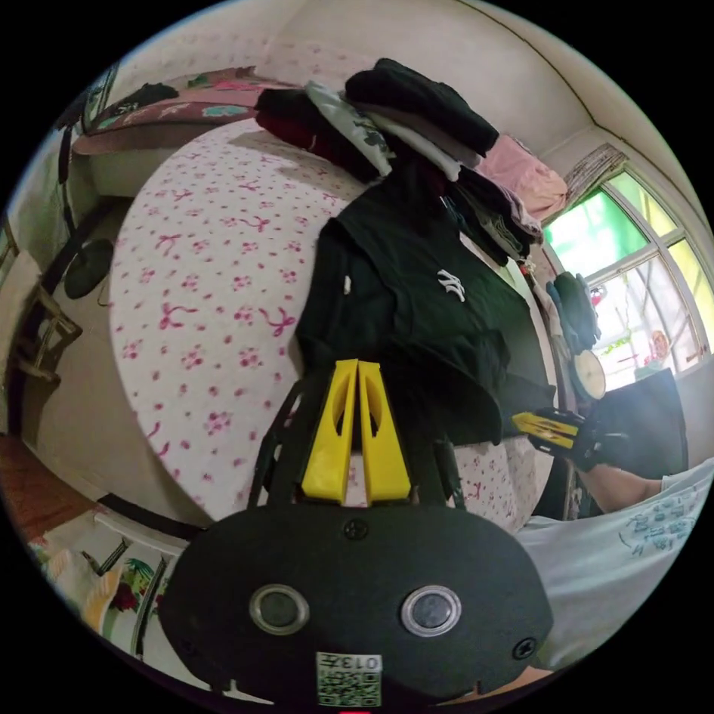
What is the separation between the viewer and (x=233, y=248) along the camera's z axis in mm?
194

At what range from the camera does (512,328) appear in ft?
1.628

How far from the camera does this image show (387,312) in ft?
0.866

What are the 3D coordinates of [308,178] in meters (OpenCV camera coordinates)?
(-0.086, -0.316, 0.294)

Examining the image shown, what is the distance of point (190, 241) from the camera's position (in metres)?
0.170

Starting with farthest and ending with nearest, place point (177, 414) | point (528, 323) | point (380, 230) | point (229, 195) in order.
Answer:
point (528, 323) > point (380, 230) > point (229, 195) > point (177, 414)

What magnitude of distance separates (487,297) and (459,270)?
4.45 inches

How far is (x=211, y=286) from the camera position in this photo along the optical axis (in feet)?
0.565

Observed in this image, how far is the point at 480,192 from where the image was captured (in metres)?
0.518

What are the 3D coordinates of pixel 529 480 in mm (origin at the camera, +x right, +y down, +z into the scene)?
(418, 296, 353)

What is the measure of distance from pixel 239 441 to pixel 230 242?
0.206 meters

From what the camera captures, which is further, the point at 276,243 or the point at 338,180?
the point at 338,180

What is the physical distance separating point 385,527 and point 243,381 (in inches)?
6.36

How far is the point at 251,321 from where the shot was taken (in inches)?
7.22

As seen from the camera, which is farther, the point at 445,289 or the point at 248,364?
the point at 445,289

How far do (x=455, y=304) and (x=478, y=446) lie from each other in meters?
0.252

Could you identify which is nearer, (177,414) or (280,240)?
(177,414)

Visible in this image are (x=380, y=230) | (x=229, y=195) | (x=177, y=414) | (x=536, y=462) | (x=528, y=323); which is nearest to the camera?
(x=177, y=414)

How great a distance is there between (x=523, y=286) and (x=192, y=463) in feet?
4.084

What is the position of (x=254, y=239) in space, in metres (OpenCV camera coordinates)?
(-0.119, -0.138, 0.210)

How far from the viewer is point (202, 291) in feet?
0.546

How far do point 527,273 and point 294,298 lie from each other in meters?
1.410

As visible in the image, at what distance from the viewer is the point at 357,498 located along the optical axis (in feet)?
0.587
